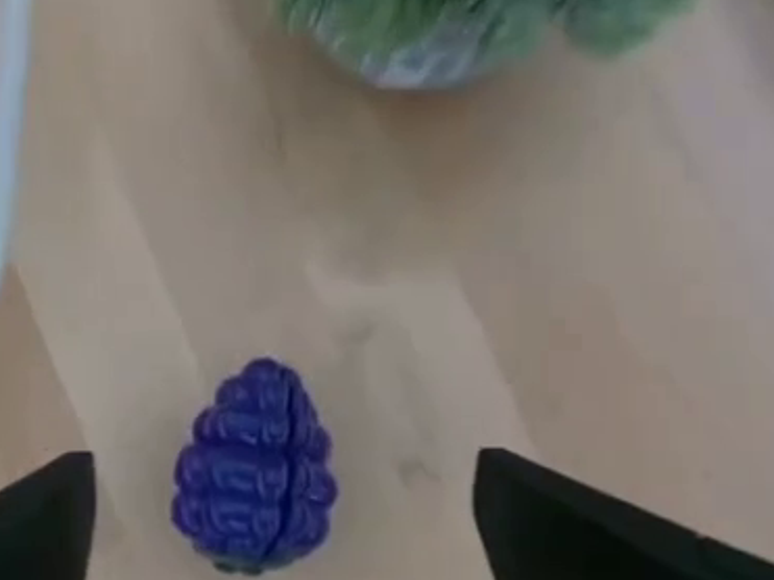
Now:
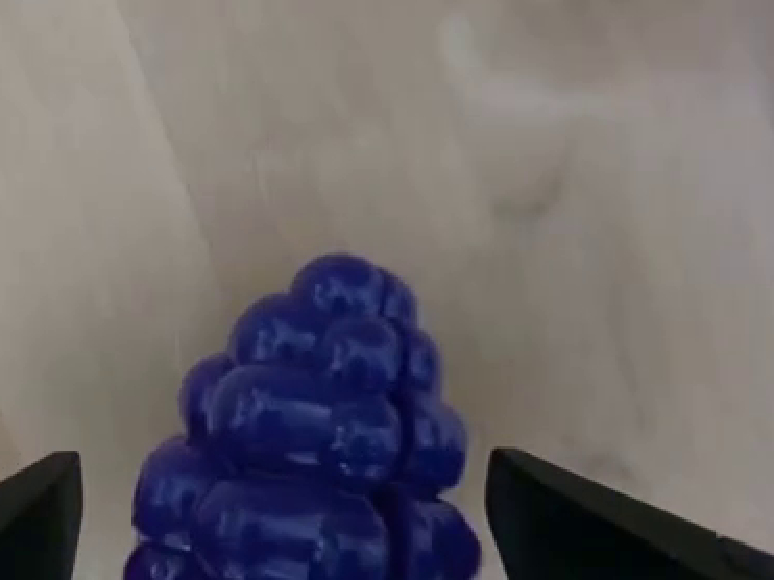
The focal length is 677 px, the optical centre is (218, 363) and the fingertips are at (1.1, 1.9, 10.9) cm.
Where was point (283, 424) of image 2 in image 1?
[238, 425]
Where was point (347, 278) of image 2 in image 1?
[266, 367]
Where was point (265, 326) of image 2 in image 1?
[230, 387]
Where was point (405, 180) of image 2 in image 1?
[294, 330]
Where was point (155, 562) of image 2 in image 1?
[184, 501]
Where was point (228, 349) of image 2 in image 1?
[211, 402]
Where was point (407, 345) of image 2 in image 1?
[292, 392]
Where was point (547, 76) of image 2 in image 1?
[358, 278]
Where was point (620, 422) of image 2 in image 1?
[419, 442]
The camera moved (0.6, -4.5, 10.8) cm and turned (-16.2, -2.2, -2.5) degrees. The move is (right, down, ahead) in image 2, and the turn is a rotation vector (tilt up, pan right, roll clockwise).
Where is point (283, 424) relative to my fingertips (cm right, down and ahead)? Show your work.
Same point in image 1: (238, 425)
Lens distortion: small
With the camera's turn undone = (238, 425) rotated by (16.2, 2.2, 2.5) degrees = (266, 233)
Parallax in y = 233 - 424 = -191 px
Pixels from centre = 233 - 363 = -130 px
Depth = (focal length * move down - pixels from centre * move ahead) / parallax = (677 * (-4.5) - (-130) * 10.8) / (-191) = (-3046.5 - (-1404)) / (-191) = -1642.5 / (-191) = 8.6 cm
Right of the camera = (x - centre x) * depth / focal length = (283 - 218) * 8.6 / 677 = 0.8 cm
Down from the camera = (y - centre y) * depth / focal length = (424 - 363) * 8.6 / 677 = 0.8 cm
From the fingertips = (right, down, depth) - fingertips = (0.8, 0.8, 8.6) - (1.1, 1.9, 10.9) = (-0.3, -1.1, -2.3) cm
Between the fingers? maybe
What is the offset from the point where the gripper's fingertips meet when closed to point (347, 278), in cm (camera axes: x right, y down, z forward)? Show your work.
Same point in image 1: (266, 367)
Lens distortion: small
With the camera's turn undone = (266, 367) rotated by (16.2, 2.2, 2.5) degrees = (299, 173)
Parallax in y = 173 - 278 = -105 px
Pixels from centre = 173 - 363 = -190 px
Depth = (focal length * move down - pixels from centre * move ahead) / parallax = (677 * (-4.5) - (-190) * 10.8) / (-105) = (-3046.5 - (-2052)) / (-105) = -994.5 / (-105) = 9.5 cm
Right of the camera = (x - centre x) * depth / focal length = (347 - 218) * 9.5 / 677 = 1.8 cm
Down from the camera = (y - centre y) * depth / focal length = (278 - 363) * 9.5 / 677 = -1.2 cm
From the fingertips = (right, down, depth) - fingertips = (1.8, -1.2, 9.5) - (1.1, 1.9, 10.9) = (0.7, -3.1, -1.4) cm
Between the fingers? no
